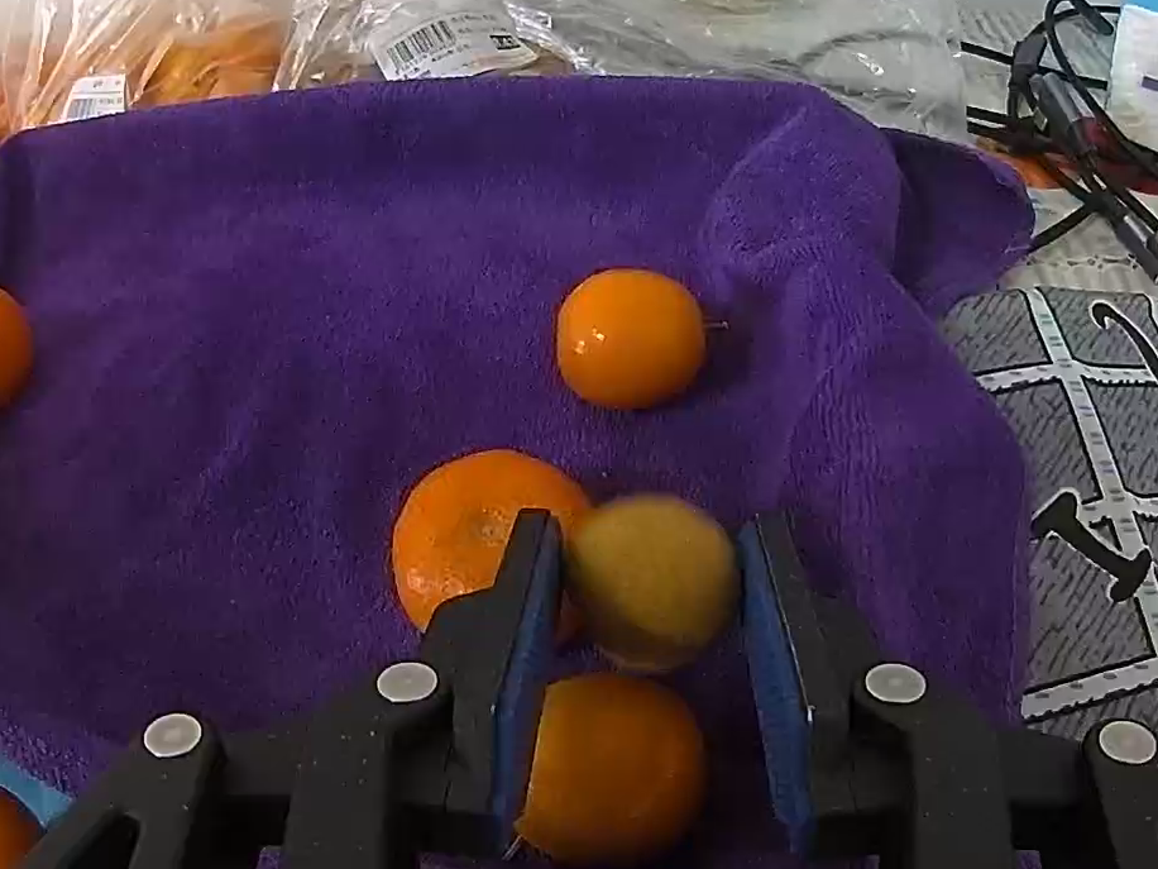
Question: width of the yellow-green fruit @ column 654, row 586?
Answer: 0.023 m

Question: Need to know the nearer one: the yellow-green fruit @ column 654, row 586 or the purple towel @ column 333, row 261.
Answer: The yellow-green fruit

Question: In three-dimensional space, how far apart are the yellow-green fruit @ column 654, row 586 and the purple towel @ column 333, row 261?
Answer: 0.159 m

